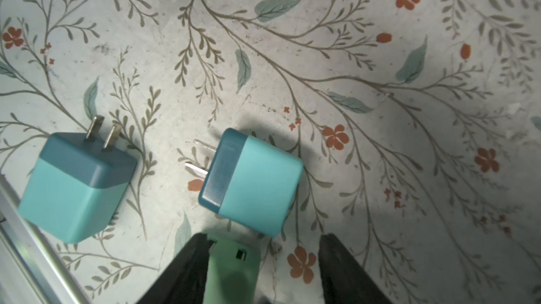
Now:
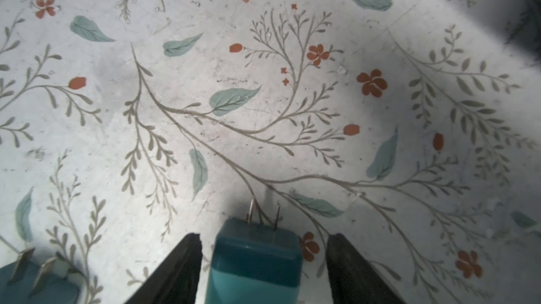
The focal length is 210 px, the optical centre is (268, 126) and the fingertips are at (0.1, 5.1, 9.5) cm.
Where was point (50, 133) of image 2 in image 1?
[114, 32]
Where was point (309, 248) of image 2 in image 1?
[339, 139]
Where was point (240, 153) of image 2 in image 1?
[281, 54]
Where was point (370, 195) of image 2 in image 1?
[398, 96]
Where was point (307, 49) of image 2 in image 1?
out of view
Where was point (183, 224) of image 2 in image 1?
[227, 113]
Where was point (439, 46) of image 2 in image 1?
out of view
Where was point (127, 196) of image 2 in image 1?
[179, 87]
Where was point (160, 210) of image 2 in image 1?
[208, 101]
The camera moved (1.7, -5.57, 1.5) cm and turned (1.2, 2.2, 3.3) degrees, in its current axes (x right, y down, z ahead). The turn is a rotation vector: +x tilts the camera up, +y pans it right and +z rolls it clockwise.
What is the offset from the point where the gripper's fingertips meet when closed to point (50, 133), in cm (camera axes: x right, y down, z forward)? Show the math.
Same point in image 1: (114, 32)
Lens distortion: small
With the camera's turn undone = (114, 32) rotated by (-1.2, -2.2, -3.3) degrees = (97, 44)
Shift in y = 44 − 133 = -89 px
Pixels from centre = 44 − 126 = -82 px
Depth = (focal length × move down − pixels from centre × move ahead) ÷ shift = (210 × (-5.57) − (-82) × 1.5) ÷ (-89) = (-1169.7 − (-123)) ÷ (-89) = -1046.7 ÷ (-89) = 11.8 cm
Right of the camera = (x − centre x) × depth ÷ focal length = (50 − 268) × 11.8 ÷ 210 = -12.2 cm
Down from the camera = (y − centre y) × depth ÷ focal length = (133 − 126) × 11.8 ÷ 210 = 0.4 cm
Offset = (right, down, depth) − fingertips = (-12.2, 0.4, 11.8) − (0.1, 5.1, 9.5) = (-12.3, -4.7, 2.3) cm
Between the fingers? no
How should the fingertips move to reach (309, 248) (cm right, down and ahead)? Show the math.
Same point in image 1: (339, 139)
Lens distortion: small
With the camera's turn undone = (339, 139) rotated by (-1.2, -2.2, -3.3) degrees = (331, 139)
Shift in y = 139 − 248 = -109 px
Pixels from centre = 139 − 126 = 13 px
Depth = (focal length × move down − pixels from centre × move ahead) ÷ shift = (210 × (-5.57) − 13 × 1.5) ÷ (-109) = (-1169.7 − 19.5) ÷ (-109) = -1189.2 ÷ (-109) = 10.9 cm
Right of the camera ≈ 2.1 cm
Down from the camera ≈ 5.9 cm
Offset = (right, down, depth) − fingertips = (2.1, 5.9, 10.9) − (0.1, 5.1, 9.5) = (2.0, 0.8, 1.4) cm
Between the fingers? maybe
